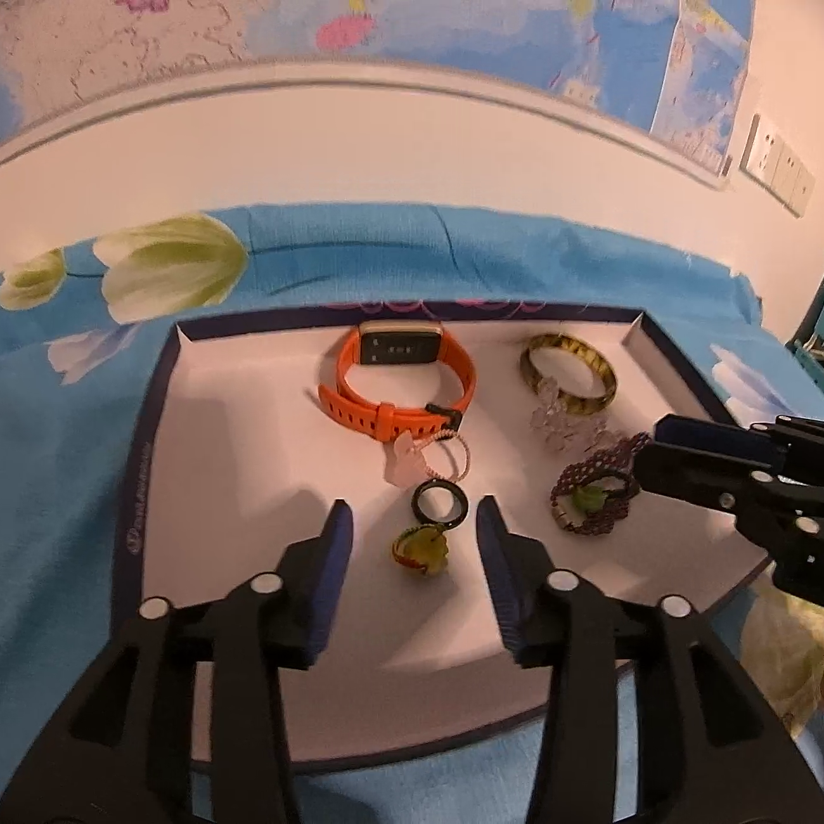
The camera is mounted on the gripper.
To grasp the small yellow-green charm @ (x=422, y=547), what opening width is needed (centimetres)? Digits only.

2.0

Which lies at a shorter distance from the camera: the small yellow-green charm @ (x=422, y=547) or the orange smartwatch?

small yellow-green charm

